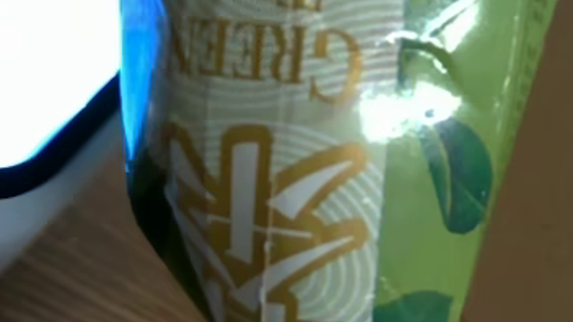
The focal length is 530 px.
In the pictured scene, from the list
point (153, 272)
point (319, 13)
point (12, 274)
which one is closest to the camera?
point (319, 13)

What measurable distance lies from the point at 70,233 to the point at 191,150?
141 mm

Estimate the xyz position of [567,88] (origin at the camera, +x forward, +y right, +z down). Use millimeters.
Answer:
(224, 125, -32)

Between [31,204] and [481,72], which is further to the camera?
[31,204]

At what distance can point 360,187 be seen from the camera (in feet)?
0.188

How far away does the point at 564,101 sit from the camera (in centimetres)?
23.0

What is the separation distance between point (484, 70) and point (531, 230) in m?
0.292

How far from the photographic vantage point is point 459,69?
2.30 inches

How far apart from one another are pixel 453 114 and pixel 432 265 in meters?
0.018

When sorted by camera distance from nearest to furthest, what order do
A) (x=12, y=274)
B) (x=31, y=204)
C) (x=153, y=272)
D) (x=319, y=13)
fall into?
(x=319, y=13) < (x=31, y=204) < (x=12, y=274) < (x=153, y=272)

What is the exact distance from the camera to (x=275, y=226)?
0.191 feet

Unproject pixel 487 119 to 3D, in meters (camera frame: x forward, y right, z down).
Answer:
(0.061, 0.024, -0.005)

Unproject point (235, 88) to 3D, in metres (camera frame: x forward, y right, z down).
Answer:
(0.057, -0.005, -0.008)

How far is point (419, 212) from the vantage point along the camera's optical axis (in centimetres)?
6.0

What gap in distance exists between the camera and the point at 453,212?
0.061 meters

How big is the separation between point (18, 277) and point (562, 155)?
0.794 ft

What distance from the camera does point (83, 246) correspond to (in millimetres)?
188

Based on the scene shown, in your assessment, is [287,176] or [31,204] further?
[31,204]

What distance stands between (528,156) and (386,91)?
9.57 inches

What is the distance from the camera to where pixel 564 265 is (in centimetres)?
33.0

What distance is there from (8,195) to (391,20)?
9.2cm

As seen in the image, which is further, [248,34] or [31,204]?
[31,204]

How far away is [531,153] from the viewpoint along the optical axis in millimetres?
266
